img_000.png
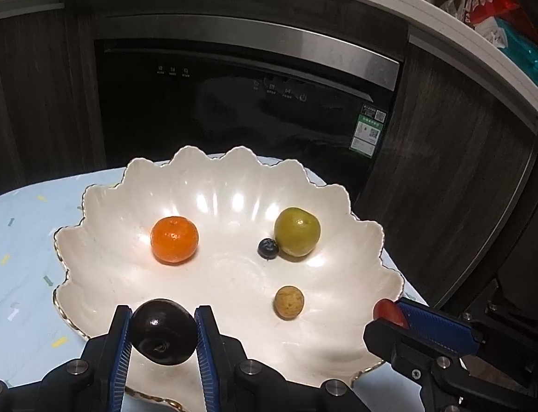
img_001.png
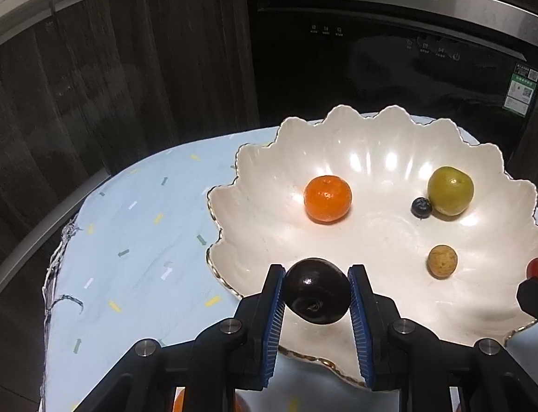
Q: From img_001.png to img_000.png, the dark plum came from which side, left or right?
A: right
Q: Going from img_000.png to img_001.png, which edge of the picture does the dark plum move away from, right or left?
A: left
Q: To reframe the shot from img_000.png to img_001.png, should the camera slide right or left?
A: left
